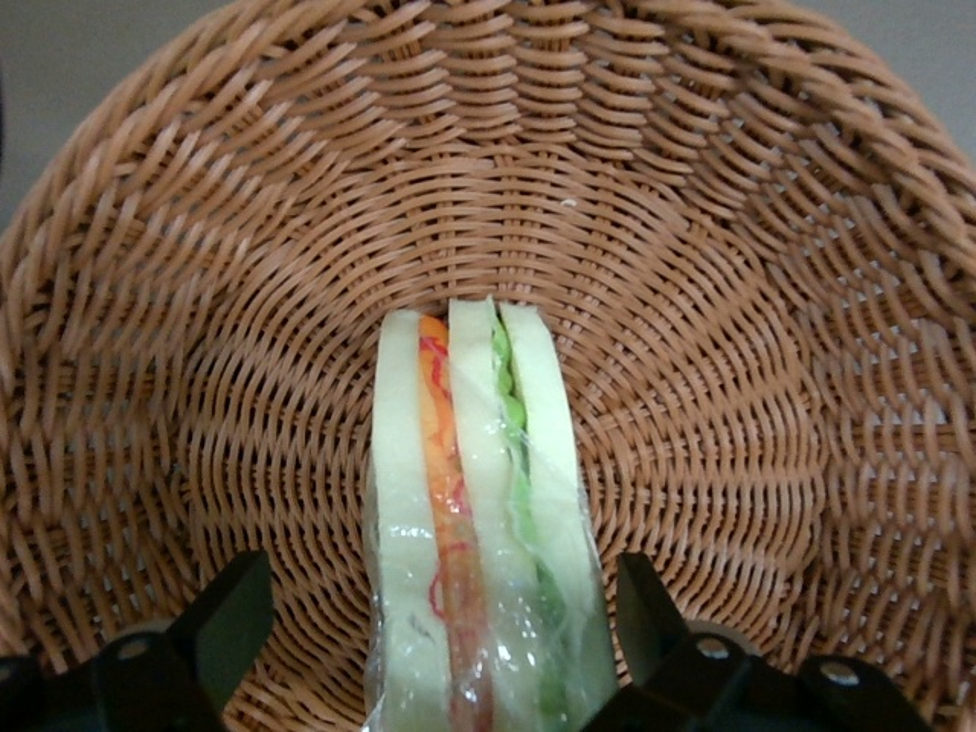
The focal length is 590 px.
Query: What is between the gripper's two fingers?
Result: A sandwich in clear plastic wrap is between the fingers, though it isn't clear whether they are touching it.
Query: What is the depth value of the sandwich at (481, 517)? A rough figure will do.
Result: 5 in
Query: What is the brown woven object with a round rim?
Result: It is a wicker basket.
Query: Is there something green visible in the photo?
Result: Yes, there is a green layer that looks like lettuce between pale slices.
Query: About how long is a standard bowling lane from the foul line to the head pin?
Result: About 18 metres (60 feet)
